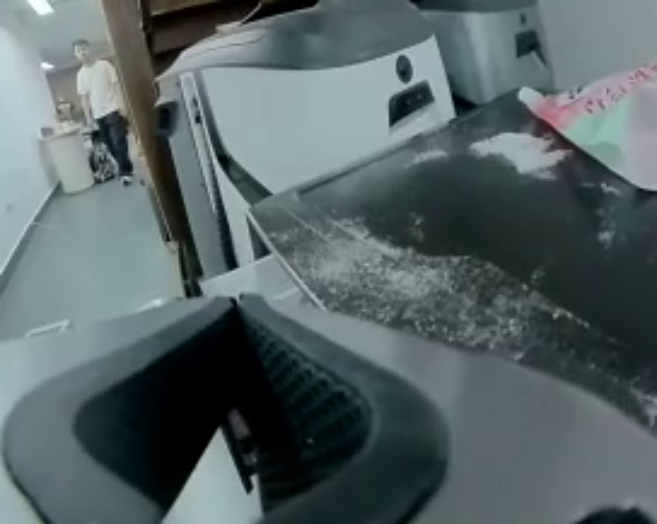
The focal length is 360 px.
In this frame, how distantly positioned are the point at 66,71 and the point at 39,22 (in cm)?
63.6

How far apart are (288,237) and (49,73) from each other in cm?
430.0

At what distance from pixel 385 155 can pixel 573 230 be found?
25.0cm

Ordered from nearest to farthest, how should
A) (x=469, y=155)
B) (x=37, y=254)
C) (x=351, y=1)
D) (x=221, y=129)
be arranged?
(x=469, y=155) < (x=351, y=1) < (x=221, y=129) < (x=37, y=254)

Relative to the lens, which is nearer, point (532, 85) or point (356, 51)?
point (356, 51)

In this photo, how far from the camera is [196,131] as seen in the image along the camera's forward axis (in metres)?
0.719

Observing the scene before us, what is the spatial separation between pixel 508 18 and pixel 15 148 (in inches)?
145.75

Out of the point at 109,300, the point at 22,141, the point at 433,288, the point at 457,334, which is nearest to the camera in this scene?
the point at 457,334

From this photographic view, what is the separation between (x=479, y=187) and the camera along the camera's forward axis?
33.4 centimetres

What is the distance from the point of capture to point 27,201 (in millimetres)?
2559

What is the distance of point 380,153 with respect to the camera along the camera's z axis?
462mm

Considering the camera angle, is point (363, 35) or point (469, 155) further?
point (363, 35)

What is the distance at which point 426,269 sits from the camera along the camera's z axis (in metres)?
0.256

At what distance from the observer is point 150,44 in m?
1.319

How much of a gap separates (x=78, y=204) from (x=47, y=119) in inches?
47.23

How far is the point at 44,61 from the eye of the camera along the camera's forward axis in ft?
8.959

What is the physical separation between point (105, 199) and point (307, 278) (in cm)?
353.0

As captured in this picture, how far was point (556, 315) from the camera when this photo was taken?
0.656ft

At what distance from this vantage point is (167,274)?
190.6 centimetres

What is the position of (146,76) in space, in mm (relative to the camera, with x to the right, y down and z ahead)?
(-780, -768, 1289)

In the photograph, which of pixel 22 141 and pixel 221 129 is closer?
pixel 221 129

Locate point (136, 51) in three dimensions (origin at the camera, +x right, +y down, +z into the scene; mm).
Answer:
(-811, -860, 1221)

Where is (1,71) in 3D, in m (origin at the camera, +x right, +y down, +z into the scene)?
(-3.070, -1.570, 2.220)
